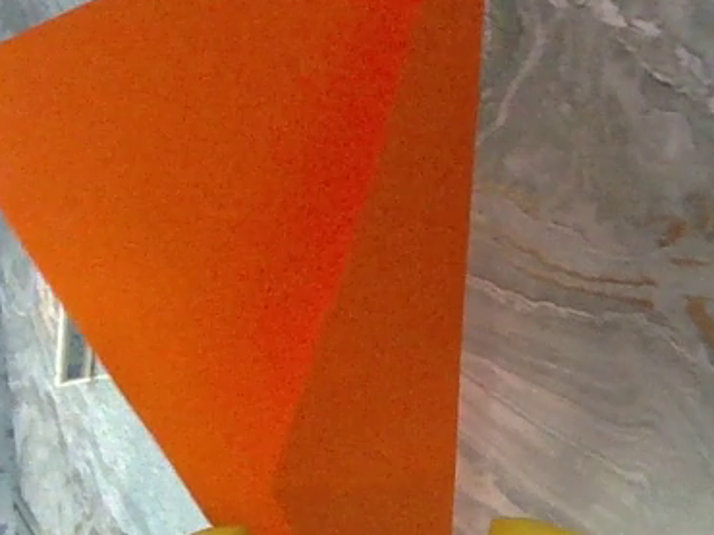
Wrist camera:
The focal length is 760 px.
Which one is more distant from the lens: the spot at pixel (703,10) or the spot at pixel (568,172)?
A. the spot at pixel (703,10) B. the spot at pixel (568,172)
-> B
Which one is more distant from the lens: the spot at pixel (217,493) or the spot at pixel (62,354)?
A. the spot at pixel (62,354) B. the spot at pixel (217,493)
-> A
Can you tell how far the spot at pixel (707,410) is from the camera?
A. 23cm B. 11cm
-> B
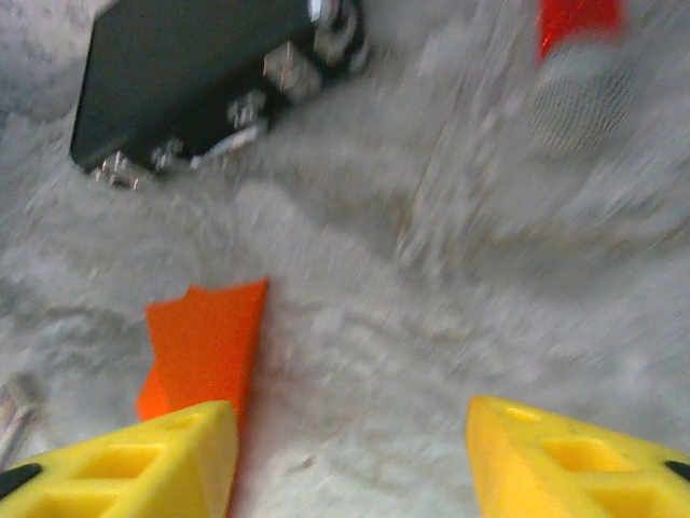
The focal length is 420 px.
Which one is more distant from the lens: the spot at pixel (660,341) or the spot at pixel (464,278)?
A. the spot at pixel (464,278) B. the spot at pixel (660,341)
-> A
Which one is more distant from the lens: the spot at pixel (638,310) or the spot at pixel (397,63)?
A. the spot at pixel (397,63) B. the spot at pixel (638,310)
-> A
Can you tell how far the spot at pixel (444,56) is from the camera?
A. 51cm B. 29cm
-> B
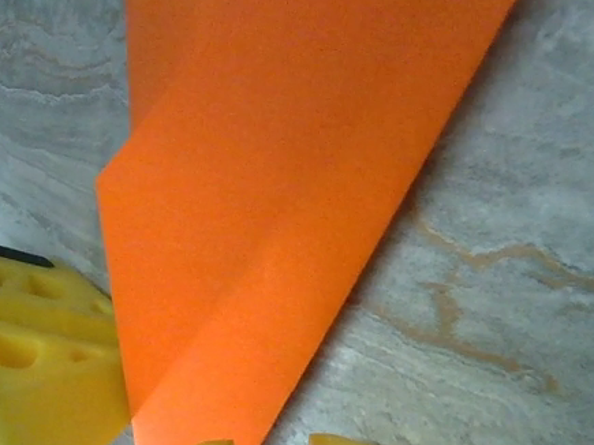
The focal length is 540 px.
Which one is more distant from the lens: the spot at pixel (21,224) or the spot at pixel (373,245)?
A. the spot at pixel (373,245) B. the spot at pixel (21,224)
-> B
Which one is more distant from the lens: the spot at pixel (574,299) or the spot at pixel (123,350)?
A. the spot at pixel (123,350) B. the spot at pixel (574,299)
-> A
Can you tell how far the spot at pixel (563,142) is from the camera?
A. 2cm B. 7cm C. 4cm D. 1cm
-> B
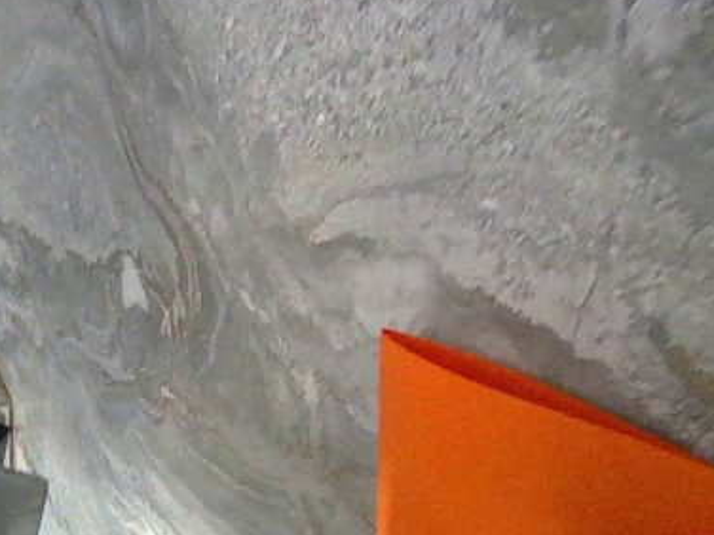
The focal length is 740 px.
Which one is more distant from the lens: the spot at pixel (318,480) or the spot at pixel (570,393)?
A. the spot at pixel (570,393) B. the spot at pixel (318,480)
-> B
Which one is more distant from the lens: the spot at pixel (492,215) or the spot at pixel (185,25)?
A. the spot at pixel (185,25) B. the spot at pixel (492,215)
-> A
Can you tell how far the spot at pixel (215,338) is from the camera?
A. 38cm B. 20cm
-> B
